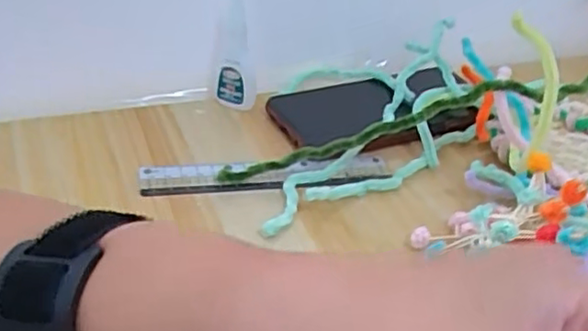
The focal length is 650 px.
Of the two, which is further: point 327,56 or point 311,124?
point 327,56

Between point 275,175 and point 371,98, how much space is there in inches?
5.73

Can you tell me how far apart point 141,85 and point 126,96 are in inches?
0.53

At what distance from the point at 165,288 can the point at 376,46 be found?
17.23 inches

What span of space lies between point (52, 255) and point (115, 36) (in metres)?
0.20

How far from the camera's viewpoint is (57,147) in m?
0.42

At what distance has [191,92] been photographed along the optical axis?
48.0 centimetres

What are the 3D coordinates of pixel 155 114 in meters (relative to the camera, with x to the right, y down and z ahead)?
(-0.099, -0.036, 0.468)

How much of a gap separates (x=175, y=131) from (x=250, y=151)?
0.05 m

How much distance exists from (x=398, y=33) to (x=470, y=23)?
0.07m

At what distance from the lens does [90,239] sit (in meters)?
0.21

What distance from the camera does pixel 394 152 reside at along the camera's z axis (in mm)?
451

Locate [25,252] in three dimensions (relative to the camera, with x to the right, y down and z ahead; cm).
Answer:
(-9.0, 2.9, 21.6)

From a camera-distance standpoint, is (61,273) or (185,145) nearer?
(61,273)

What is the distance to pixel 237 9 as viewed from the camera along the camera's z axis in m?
0.48

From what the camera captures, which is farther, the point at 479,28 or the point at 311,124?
the point at 479,28

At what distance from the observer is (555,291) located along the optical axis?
0.523ft

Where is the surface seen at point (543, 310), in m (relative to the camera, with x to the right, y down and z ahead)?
(0.063, 0.036, 0.158)

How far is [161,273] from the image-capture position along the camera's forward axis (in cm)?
18.9

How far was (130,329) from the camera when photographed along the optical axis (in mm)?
193

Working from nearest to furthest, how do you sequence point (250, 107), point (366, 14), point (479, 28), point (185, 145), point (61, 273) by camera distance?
point (61, 273)
point (185, 145)
point (250, 107)
point (366, 14)
point (479, 28)

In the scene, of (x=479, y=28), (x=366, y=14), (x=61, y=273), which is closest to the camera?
(x=61, y=273)

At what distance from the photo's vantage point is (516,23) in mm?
356
